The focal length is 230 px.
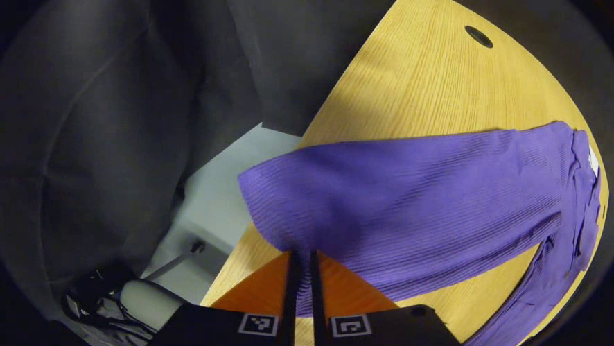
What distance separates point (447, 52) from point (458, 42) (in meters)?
0.05

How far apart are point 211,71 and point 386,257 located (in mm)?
607

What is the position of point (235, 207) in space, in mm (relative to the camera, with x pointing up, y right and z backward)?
(-153, -272, -812)

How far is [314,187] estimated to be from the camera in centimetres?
15.2

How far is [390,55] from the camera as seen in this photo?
184 mm

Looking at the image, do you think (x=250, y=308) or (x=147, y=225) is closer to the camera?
(x=250, y=308)

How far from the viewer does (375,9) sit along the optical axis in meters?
0.36

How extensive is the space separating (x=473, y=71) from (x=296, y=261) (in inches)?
11.89

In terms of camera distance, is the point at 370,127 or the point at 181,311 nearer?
the point at 181,311

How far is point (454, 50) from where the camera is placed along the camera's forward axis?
19.3 cm

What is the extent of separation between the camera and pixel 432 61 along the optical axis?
0.608 feet

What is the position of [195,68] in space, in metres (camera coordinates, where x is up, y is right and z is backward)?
(0.287, -0.274, -0.434)

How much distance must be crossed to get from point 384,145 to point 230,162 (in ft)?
2.55

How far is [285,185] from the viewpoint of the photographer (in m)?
0.15

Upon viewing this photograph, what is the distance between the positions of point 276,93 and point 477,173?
64.6cm

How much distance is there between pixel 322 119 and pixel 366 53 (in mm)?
100

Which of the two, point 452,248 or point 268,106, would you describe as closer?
point 452,248

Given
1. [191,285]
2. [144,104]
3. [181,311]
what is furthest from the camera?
[191,285]

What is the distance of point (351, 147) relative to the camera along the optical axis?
0.16 m

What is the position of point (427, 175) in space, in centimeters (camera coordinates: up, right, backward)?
(-0.3, 9.5, -15.7)

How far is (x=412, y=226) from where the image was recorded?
0.15 m

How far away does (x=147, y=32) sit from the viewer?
232mm

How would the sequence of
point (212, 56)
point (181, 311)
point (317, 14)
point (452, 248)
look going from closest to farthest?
point (181, 311) < point (452, 248) < point (317, 14) < point (212, 56)
